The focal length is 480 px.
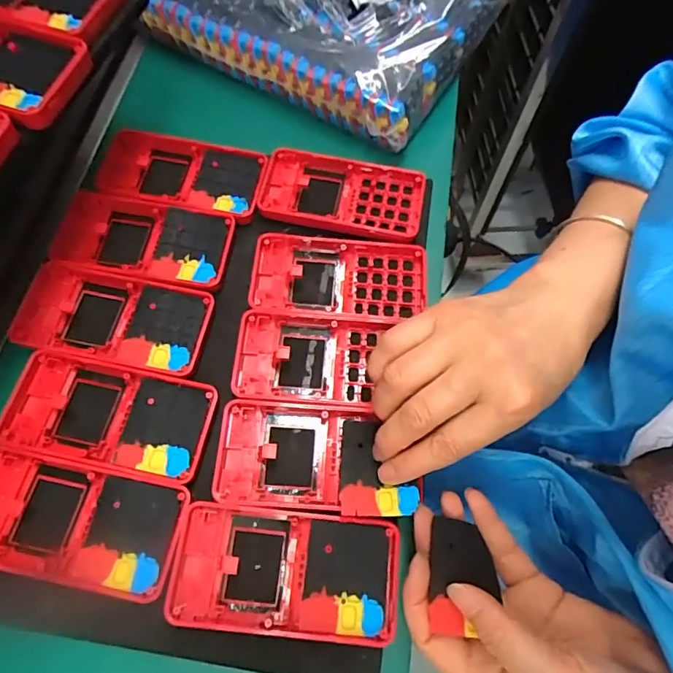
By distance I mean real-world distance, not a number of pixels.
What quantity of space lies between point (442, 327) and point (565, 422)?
0.104m

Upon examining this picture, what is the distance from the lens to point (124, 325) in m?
0.329

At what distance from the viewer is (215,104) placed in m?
0.445

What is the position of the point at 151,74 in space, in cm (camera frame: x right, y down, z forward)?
(-16.3, -23.1, 42.4)

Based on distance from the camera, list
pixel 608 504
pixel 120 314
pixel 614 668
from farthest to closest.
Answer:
pixel 120 314
pixel 608 504
pixel 614 668

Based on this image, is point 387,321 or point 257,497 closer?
point 257,497

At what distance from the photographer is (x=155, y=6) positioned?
42.4 centimetres

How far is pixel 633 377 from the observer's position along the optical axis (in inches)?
9.50

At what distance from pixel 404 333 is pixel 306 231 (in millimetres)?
148

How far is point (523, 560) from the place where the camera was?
0.268m

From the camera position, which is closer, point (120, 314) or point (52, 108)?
point (52, 108)

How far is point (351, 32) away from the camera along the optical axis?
1.313ft

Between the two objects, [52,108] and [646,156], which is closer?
[52,108]

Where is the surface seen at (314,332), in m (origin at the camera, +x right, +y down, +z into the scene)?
(-0.015, -0.003, 0.328)

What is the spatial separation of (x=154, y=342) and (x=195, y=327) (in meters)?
0.029

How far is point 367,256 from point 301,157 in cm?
10.0

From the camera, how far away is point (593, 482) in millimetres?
308

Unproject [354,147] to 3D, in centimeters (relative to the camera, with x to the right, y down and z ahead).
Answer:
(1.5, -16.3, 41.3)

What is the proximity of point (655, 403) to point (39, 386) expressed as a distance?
355mm

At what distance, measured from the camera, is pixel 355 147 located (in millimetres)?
413

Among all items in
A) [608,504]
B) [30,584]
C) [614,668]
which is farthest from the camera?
[608,504]

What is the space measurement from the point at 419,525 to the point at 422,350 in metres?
0.096

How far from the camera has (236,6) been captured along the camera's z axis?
16.54 inches
